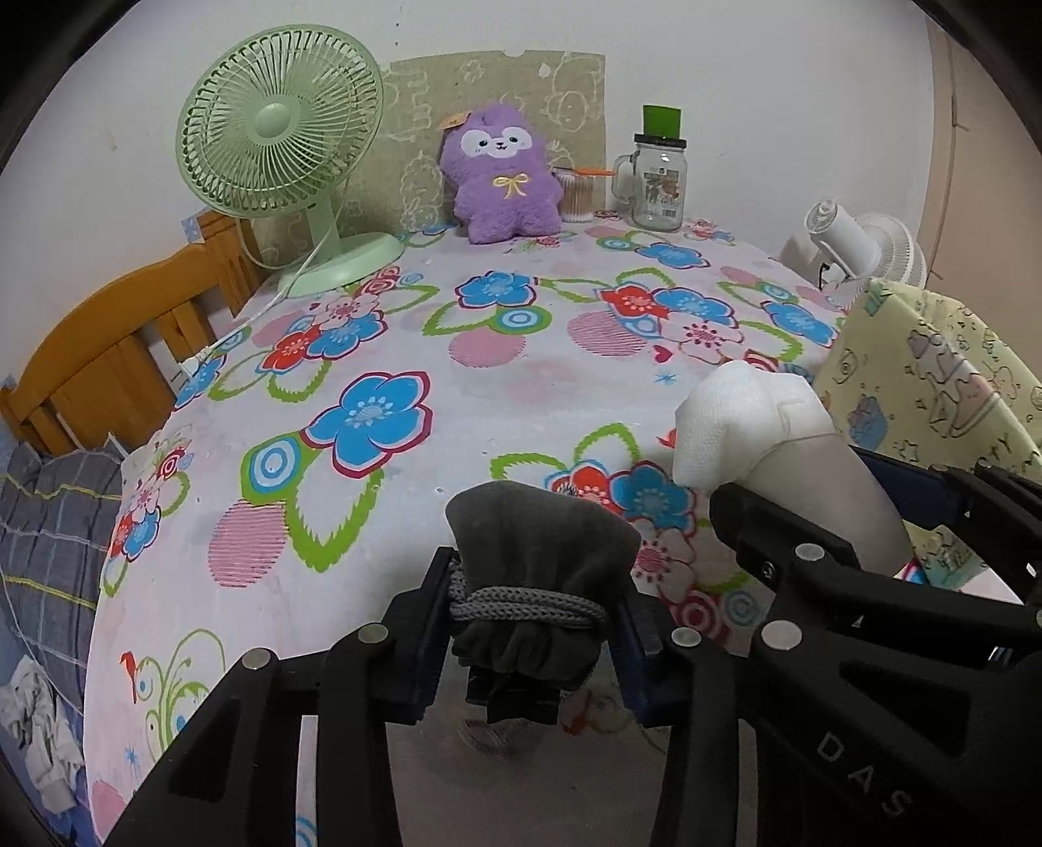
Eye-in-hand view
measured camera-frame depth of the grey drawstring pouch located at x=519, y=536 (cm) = 9.8
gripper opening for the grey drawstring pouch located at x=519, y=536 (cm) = 3.9
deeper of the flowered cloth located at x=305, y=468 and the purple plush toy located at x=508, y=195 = purple plush toy
